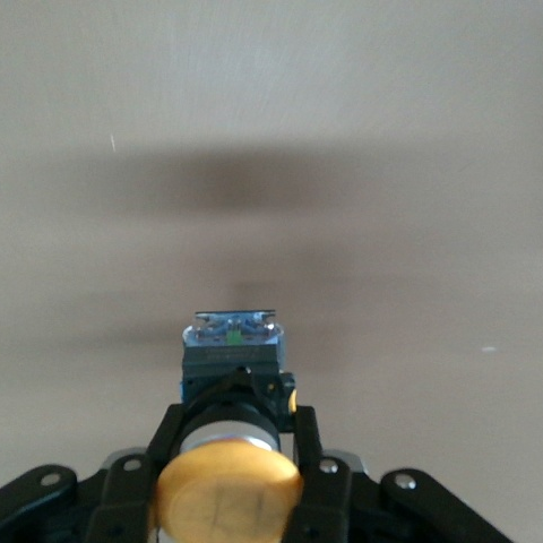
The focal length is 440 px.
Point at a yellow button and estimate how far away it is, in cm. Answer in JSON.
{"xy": [231, 491], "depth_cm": 10.2}
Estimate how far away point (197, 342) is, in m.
0.152
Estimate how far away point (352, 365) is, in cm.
25.5
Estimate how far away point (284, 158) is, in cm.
21.7
